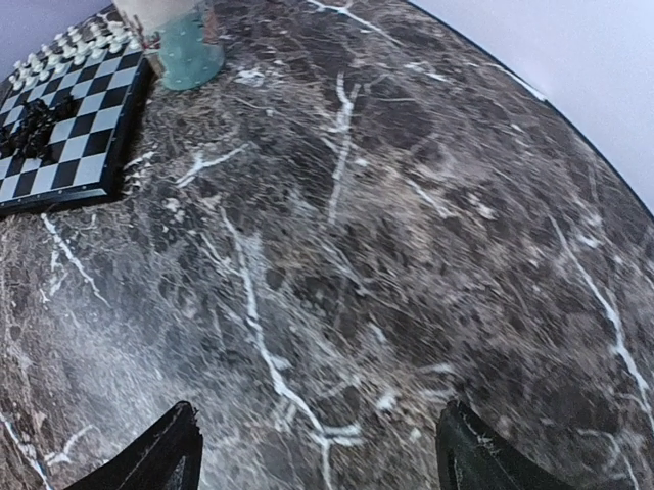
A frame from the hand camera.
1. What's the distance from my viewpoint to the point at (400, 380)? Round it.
22 centimetres
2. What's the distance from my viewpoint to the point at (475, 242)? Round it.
25 centimetres
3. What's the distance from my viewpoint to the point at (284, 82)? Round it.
32 centimetres
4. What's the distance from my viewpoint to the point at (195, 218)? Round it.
27 centimetres
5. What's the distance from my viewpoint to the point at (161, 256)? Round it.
26 centimetres
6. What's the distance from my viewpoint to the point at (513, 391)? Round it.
21 centimetres
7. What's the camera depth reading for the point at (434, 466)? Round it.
19 centimetres
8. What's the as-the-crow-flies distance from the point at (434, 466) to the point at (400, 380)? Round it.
7 centimetres
